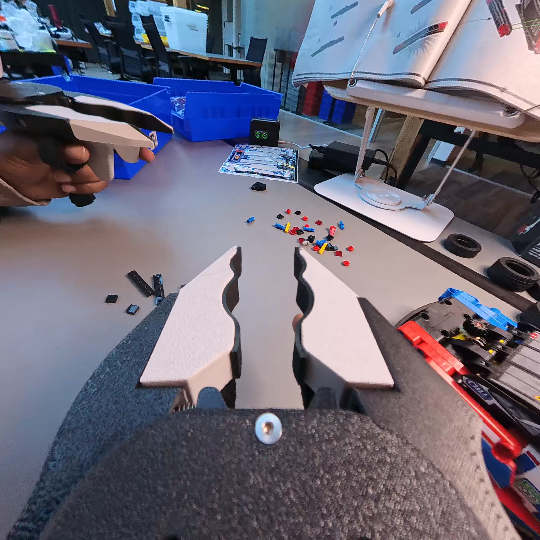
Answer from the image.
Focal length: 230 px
Relative to the camera, the point at (262, 404) is deeper than the point at (466, 405) by 0.038 meters.
Relative to the camera, the point at (344, 132) is deeper than the point at (379, 197) by 3.482 meters.
Relative to the camera, the point at (362, 196) is deeper than the point at (249, 533) by 0.384 meters.
The distance from the camera to the point at (453, 415) is 0.056 meters.
The point at (362, 196) and the point at (249, 533) sit about 0.458 meters from each other.
